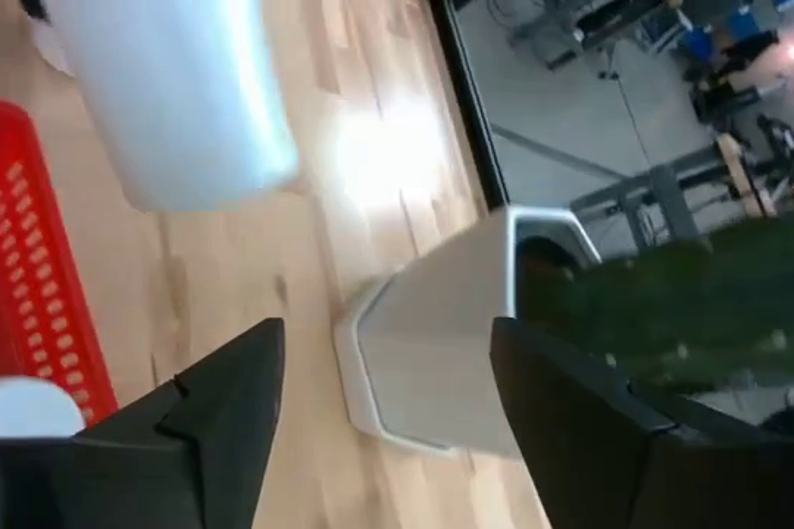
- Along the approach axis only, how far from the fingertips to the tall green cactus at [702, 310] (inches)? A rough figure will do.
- Approx. 3 in.
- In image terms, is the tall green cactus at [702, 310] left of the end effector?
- No.
